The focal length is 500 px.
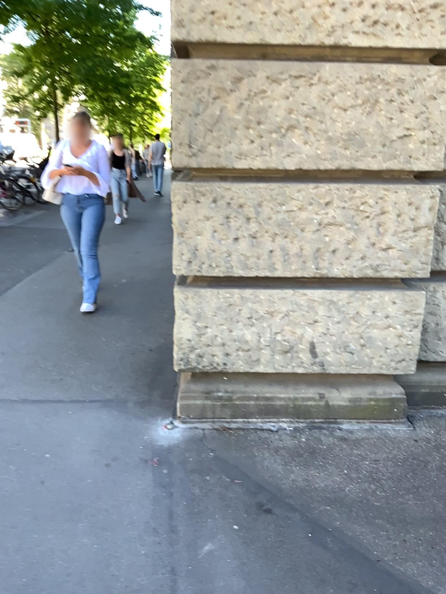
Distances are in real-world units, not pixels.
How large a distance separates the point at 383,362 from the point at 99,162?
3.01 m

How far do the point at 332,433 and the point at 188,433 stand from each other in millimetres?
732

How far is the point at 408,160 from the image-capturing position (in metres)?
2.25

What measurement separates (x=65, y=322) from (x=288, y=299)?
223 centimetres

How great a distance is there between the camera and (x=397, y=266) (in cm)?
241

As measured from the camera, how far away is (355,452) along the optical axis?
94.3 inches

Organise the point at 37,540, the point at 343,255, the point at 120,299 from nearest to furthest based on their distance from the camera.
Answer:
1. the point at 37,540
2. the point at 343,255
3. the point at 120,299

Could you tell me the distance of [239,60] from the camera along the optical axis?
7.04 ft

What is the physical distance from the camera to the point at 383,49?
2145 millimetres

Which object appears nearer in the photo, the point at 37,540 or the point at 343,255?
the point at 37,540

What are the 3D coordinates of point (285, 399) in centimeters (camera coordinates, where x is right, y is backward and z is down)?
(32, -262, 55)

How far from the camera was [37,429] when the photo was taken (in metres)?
2.52

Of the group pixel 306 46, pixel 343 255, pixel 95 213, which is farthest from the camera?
pixel 95 213

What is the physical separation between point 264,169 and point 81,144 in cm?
254

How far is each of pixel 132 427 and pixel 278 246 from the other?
46.7 inches

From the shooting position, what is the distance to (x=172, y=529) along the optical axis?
189 cm

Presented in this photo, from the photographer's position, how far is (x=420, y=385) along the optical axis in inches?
105

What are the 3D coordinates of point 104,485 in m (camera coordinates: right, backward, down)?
(-0.51, -2.12, 0.81)

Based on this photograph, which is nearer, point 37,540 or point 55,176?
point 37,540

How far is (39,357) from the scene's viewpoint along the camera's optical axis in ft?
11.0

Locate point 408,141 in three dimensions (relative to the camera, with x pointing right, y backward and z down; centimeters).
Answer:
(83, -224, -69)

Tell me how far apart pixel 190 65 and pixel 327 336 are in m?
1.42

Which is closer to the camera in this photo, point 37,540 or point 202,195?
point 37,540
